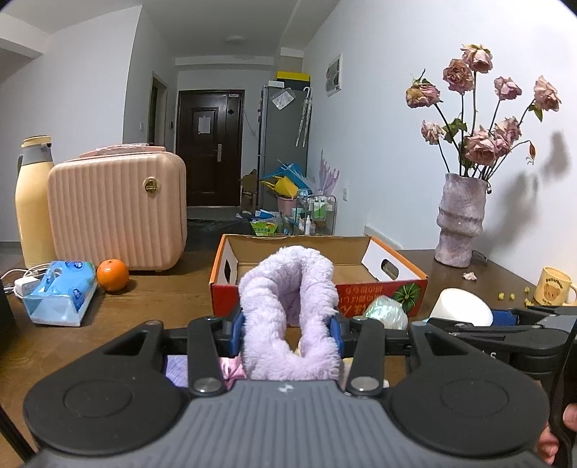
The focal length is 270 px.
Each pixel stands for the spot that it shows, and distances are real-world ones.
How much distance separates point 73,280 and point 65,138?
2.79 m

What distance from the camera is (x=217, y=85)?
3987mm

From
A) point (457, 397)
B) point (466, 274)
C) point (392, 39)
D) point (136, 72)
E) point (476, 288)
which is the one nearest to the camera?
point (457, 397)

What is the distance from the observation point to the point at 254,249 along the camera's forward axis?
55.6cm

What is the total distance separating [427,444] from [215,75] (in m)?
4.98

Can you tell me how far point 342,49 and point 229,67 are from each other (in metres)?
2.83

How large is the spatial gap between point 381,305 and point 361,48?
188.4 centimetres

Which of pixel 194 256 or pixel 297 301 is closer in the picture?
pixel 297 301

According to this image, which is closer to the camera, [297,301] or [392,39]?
[297,301]

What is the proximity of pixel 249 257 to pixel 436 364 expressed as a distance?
0.51 metres

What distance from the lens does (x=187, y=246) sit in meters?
1.26

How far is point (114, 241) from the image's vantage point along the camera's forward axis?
443 mm

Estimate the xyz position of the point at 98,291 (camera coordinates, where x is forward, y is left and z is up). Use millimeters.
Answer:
(399, 343, -92)

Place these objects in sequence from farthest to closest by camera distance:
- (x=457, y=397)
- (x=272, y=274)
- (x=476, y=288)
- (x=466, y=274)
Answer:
(x=466, y=274) → (x=476, y=288) → (x=272, y=274) → (x=457, y=397)

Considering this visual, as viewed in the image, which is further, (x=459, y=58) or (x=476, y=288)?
(x=459, y=58)

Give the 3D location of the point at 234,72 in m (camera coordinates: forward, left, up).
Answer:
(3.939, 0.909, 2.891)

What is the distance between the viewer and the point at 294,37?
105.94 inches

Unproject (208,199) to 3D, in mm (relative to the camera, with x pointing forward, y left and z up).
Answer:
(4668, 1412, 735)

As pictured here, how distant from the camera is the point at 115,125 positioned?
207.1 cm

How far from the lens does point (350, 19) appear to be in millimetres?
1573

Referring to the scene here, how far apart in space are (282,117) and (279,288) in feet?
9.87

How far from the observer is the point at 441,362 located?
6.3 centimetres

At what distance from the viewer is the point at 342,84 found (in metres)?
1.88
